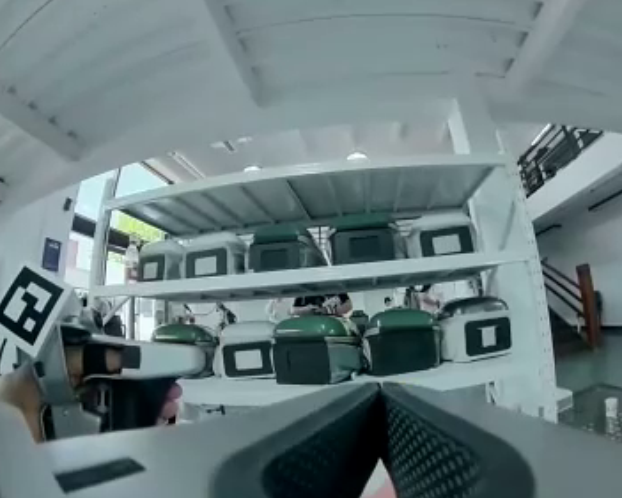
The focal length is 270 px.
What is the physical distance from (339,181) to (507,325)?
989mm

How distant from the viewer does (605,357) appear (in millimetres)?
2023

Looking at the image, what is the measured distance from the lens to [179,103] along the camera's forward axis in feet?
6.692

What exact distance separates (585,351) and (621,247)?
195.0cm

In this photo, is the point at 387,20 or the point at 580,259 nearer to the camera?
the point at 387,20

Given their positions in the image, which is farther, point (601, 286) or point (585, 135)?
point (601, 286)

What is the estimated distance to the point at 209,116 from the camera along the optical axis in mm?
2025

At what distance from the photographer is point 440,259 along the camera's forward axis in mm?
865

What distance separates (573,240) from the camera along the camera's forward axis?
12.159ft

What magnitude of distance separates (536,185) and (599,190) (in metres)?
1.461

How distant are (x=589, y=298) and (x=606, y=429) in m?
3.403

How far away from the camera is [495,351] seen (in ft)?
2.883

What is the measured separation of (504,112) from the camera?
60.92 inches

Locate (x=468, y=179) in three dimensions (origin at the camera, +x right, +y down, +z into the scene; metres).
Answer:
(0.737, -0.344, 1.104)

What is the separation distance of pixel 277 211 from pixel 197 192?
0.460 metres

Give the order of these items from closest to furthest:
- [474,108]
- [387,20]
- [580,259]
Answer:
[387,20] < [474,108] < [580,259]

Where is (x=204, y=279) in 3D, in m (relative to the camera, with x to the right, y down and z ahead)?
(-0.413, 0.113, 1.047)

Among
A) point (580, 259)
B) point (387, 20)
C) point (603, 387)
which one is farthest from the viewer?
point (580, 259)

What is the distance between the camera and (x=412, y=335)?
0.947 metres

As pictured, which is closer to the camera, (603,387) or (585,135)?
(603,387)

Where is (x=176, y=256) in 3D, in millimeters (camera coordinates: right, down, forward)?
(-676, 32, 1341)

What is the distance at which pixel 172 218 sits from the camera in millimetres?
1573

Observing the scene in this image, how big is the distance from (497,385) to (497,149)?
146.6 centimetres
